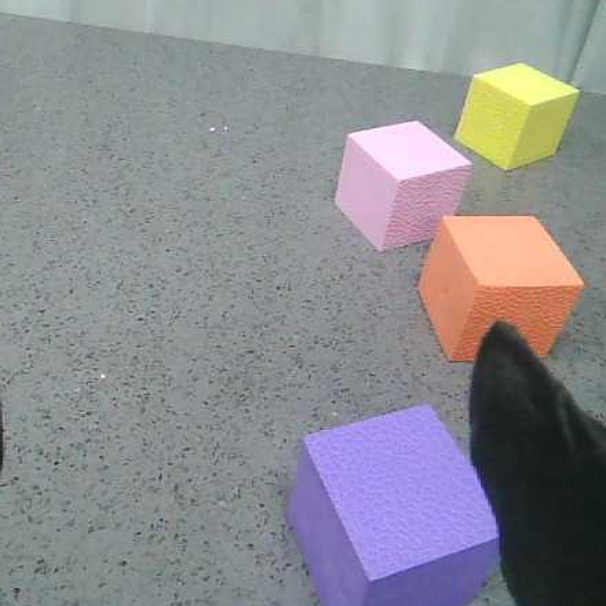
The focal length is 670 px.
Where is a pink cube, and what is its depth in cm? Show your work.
Position in the image: (401, 175)
Edges: (355, 223), (437, 136)
Apparent span = sqrt((437 - 355)^2 + (223 - 136)^2) = 120 px
Physical span ≈ 8.2 cm
Distance from the camera = focal length * physical span / apparent span = 670 * 8.2 / 120 = 45.8 cm
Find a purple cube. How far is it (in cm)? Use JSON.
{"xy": [393, 522], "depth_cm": 24.6}
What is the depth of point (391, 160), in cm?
44.2
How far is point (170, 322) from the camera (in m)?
0.396
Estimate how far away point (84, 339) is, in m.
0.381
